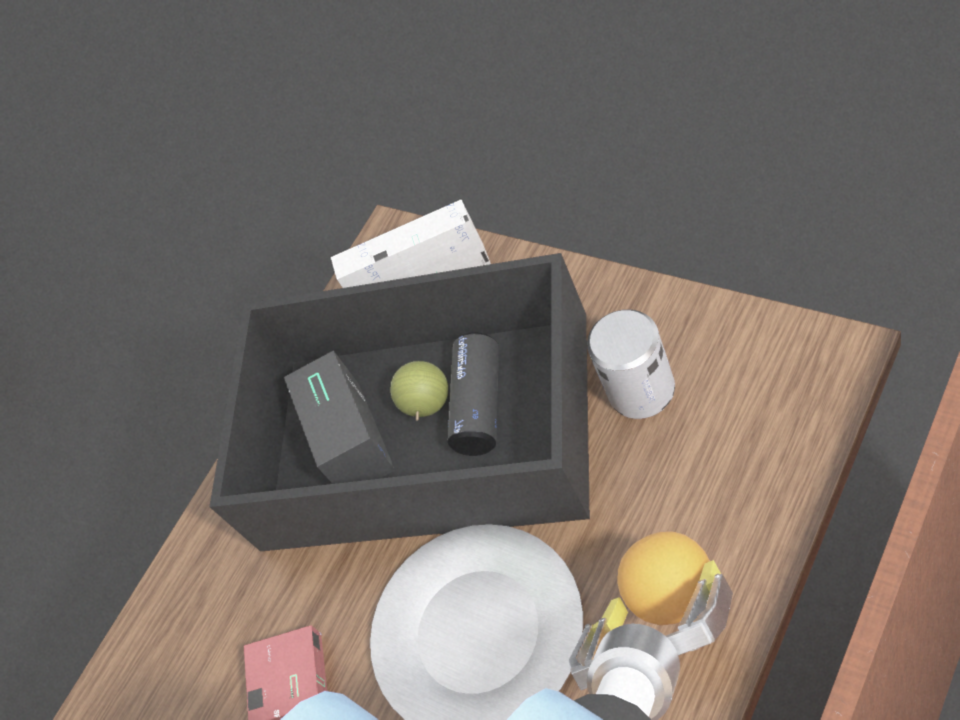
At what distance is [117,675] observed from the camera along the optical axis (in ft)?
4.293

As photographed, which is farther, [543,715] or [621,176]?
[621,176]

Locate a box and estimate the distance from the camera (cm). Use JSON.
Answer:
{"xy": [414, 249], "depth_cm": 139.8}

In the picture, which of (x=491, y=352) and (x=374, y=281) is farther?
(x=374, y=281)

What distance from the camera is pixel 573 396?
123.9 centimetres

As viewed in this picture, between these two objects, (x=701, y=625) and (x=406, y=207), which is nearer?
(x=701, y=625)

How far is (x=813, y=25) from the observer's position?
2.373 metres

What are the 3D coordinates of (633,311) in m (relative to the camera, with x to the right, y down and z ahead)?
(0.158, -0.050, 1.222)

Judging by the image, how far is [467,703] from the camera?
3.812 ft

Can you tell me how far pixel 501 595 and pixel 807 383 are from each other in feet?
1.275

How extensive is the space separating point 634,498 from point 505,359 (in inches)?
9.43

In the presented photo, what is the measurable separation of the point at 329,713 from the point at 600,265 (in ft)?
2.548

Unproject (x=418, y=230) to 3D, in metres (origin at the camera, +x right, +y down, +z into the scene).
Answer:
(-0.073, -0.153, 1.401)

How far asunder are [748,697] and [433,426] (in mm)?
462

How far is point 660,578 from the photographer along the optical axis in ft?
3.323

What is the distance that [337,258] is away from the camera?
141.6cm

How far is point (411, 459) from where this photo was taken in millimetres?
1338

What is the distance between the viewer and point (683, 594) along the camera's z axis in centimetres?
101.3
